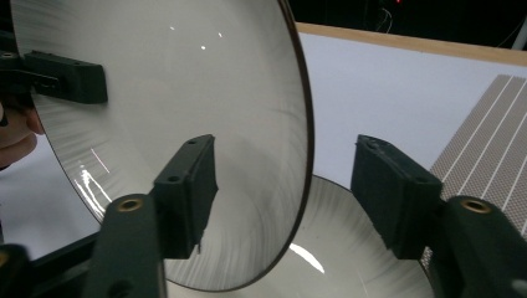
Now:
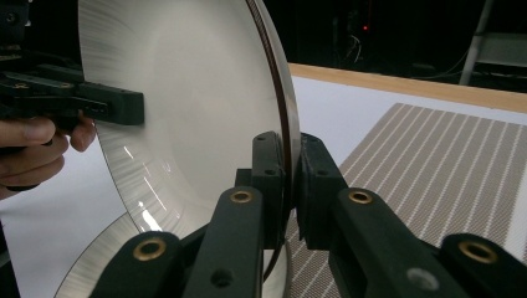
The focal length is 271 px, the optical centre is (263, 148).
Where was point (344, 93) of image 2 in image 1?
[421, 62]
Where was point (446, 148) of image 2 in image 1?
out of view
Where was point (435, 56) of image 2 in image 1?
[478, 34]
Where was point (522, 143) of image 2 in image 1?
out of view
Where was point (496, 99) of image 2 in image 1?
out of view
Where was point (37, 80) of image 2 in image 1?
out of view
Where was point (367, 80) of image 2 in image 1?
[444, 47]
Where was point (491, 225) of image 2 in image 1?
out of view
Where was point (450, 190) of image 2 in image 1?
out of view
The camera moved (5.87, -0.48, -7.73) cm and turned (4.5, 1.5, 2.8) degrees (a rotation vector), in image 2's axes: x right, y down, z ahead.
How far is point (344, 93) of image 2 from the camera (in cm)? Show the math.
Same point in image 1: (421, 62)
Lens distortion: small
Without the rotation = (421, 62) rotated by (-4.5, -1.5, -2.8) degrees = (405, 79)
Disparity in x = 405 − 344 = 61 px
Pixels from centre = 405 − 263 = 142 px
Depth = (focal length × move right − pixels from centre × move ahead) ÷ disparity = (271 × 5.87 − 142 × (-7.73)) ÷ 61 = (1590.77 − (-1097.66)) ÷ 61 = 2688.43 ÷ 61 = 44.1 cm
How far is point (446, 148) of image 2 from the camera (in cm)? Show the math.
Same point in image 1: out of view, so can't triangulate
Depth ≈ 29.8 cm
